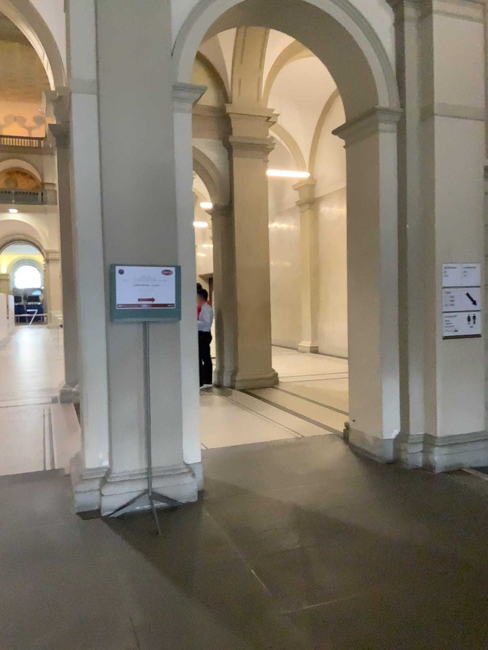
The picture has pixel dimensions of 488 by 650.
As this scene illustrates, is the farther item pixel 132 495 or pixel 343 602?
pixel 132 495

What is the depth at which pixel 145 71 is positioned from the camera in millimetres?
4020

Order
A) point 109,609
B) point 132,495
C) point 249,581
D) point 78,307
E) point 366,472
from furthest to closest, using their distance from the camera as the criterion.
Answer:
point 366,472
point 78,307
point 132,495
point 249,581
point 109,609

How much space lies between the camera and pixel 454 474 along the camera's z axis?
180 inches

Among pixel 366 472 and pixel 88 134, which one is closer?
pixel 88 134

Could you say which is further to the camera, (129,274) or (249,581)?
(129,274)

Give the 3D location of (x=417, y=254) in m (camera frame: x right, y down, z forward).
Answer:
(1.55, -0.57, 4.87)

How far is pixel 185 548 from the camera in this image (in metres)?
3.35

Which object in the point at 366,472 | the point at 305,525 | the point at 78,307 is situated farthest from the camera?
the point at 366,472

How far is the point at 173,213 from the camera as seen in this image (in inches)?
164

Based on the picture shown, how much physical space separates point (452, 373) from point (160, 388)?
8.55ft

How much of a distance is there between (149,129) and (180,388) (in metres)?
1.98

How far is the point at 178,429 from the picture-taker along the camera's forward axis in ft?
14.0

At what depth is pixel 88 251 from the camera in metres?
4.17

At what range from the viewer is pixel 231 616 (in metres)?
2.65

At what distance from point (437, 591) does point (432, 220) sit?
3074mm

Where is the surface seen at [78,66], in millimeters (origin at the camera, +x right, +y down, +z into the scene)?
(-1231, -1890, 4082)

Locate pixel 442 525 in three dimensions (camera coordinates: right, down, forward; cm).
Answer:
(131, 137, 359)

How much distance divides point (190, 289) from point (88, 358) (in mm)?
948

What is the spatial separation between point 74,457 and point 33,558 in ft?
5.15

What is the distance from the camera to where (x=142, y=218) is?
4.06 metres

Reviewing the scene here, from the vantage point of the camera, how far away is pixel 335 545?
11.0 feet

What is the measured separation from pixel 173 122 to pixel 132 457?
2572mm
